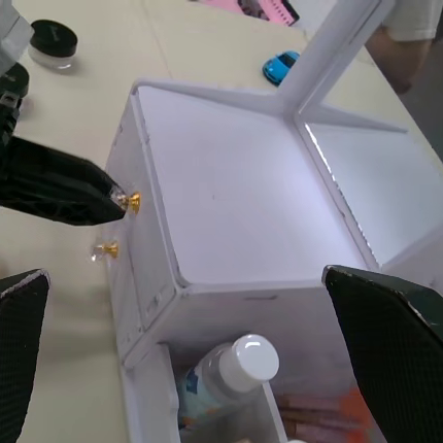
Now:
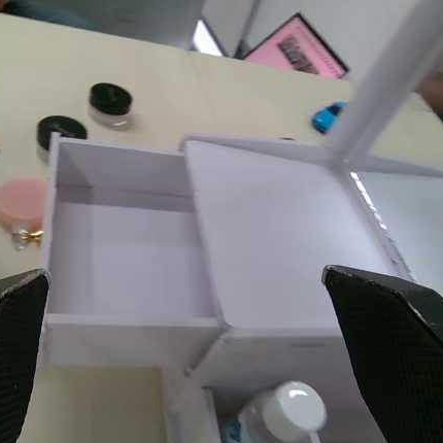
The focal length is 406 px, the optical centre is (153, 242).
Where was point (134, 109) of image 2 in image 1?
[79, 51]
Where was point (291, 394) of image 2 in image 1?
[247, 346]
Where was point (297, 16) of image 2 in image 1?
out of view
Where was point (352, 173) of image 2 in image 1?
[306, 125]
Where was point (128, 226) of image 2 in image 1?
hidden
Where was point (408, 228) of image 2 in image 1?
[356, 180]
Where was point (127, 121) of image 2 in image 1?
[71, 64]
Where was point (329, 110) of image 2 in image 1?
[280, 59]
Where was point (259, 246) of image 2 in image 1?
[214, 199]
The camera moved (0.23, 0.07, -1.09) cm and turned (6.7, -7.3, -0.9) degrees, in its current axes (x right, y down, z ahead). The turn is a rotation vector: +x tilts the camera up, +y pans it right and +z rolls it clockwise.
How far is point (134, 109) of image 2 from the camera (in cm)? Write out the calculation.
In image 1: (79, 51)
Lens distortion: small
Without the rotation = (79, 51) rotated by (-6.7, 7.3, 0.9) degrees = (136, 108)
Disparity in x = 136 - 134 = 2 px, too small to triangulate
Estimated depth ≈ 52.4 cm
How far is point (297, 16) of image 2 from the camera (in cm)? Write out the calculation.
In image 1: out of view, so can't triangulate
Estimated depth ≈ 112.4 cm
